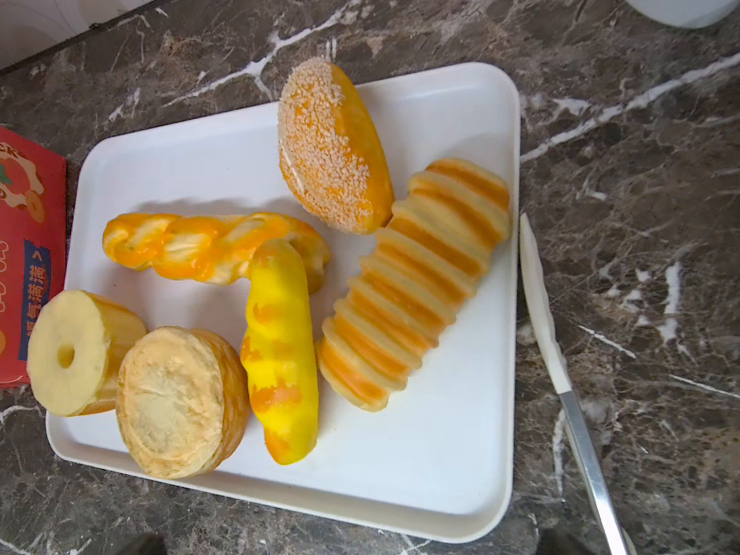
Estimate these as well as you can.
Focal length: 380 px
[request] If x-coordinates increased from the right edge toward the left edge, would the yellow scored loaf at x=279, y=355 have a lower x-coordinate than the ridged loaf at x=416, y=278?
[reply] No.
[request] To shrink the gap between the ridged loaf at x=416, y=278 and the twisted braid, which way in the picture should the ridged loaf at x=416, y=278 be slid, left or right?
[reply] Left.
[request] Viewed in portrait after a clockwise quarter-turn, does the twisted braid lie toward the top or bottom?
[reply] Top.
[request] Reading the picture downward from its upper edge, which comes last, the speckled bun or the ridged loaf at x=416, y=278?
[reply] The ridged loaf.
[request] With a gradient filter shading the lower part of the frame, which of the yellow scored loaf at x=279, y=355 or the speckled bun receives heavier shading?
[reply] The yellow scored loaf.
